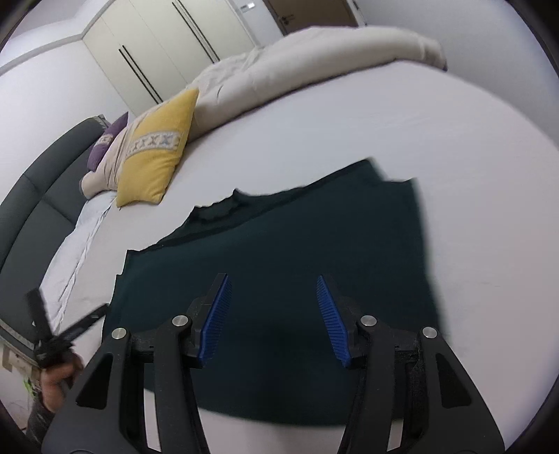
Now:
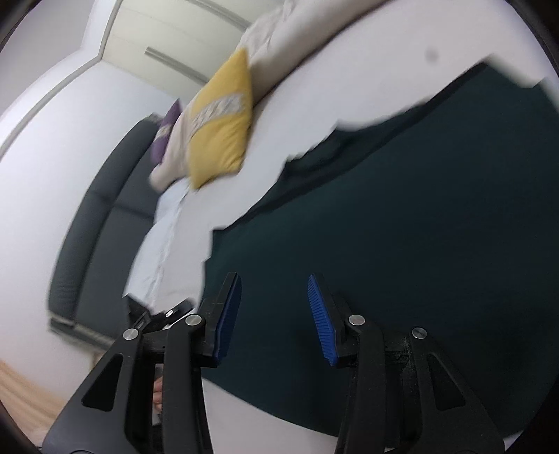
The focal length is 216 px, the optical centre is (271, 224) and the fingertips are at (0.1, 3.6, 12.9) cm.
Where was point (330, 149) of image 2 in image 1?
[228, 208]
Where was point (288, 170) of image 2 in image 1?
[194, 215]
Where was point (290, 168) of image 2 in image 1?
[196, 214]
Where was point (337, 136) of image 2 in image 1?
[234, 198]
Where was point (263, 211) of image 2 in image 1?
[170, 245]
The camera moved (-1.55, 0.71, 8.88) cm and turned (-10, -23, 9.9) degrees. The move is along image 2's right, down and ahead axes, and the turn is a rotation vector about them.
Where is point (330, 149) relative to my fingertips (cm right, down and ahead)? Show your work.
Same point in image 1: (228, 208)
Lens distortion: too large to triangulate
Depth by eye: about 24.4 cm
Right of the camera: about 7.2 cm
Down from the camera: about -9.1 cm
From the fingertips = (right, down, depth) - fingertips = (7.2, -9.1, 24.4) - (0.1, 3.6, 12.9) = (7.1, -12.7, 11.5) cm
Between the fingers? no
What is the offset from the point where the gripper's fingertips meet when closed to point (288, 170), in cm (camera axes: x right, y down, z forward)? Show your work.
Same point in image 1: (194, 215)
Lens distortion: too large to triangulate
Depth by eye: about 30.4 cm
Right of the camera: about 2.4 cm
Down from the camera: about -7.8 cm
From the fingertips = (right, down, depth) - fingertips = (2.4, -7.8, 30.4) - (0.1, 3.6, 12.9) = (2.3, -11.4, 17.5) cm
Between the fingers? no
